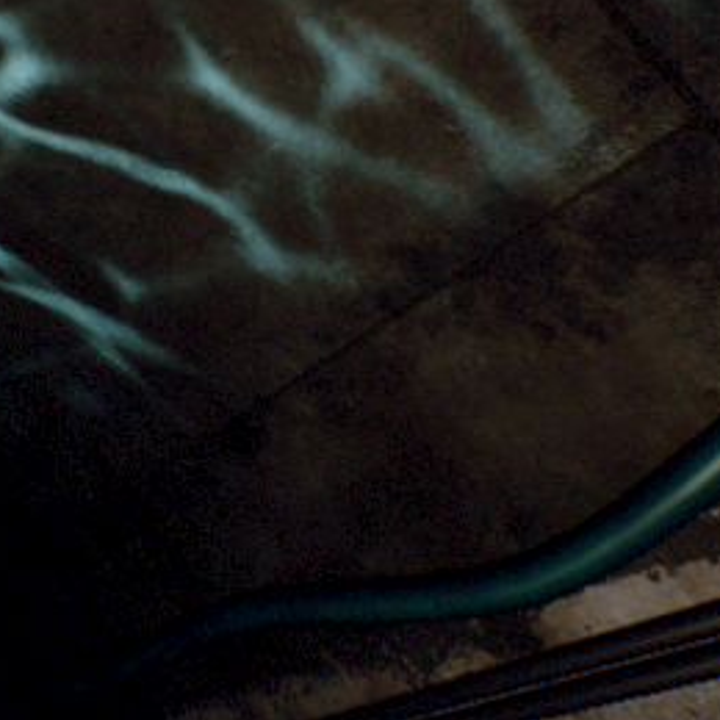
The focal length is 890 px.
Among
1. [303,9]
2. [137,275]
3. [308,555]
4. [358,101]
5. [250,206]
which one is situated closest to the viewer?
[303,9]

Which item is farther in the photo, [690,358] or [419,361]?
[419,361]

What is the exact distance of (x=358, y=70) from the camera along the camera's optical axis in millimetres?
2413

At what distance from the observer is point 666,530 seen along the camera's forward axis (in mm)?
2558

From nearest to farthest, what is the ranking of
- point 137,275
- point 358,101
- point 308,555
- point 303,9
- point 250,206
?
point 303,9 < point 358,101 < point 250,206 < point 137,275 < point 308,555

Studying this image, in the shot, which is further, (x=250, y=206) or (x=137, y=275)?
(x=137, y=275)

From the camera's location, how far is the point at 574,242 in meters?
2.53

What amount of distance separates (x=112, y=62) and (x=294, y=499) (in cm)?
168

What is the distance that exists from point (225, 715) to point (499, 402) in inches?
75.7

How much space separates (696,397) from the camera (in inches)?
100

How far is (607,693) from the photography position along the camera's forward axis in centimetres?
281

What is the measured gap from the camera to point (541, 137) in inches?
95.2

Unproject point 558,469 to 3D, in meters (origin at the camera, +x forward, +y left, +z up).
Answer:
(2.79, -0.54, -0.29)

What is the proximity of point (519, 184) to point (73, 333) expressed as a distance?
1745mm

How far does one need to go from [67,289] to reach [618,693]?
83.7 inches

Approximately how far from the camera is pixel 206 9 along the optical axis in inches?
90.9

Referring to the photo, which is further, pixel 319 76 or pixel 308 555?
pixel 308 555

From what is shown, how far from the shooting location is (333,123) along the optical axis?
2529 millimetres

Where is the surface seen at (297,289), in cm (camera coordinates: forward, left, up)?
(291, 22, 24)

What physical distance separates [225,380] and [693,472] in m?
1.50

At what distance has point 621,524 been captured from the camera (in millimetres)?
2594

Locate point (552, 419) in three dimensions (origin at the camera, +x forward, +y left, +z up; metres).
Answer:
(2.75, -0.52, -0.15)

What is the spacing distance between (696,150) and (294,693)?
2.42m
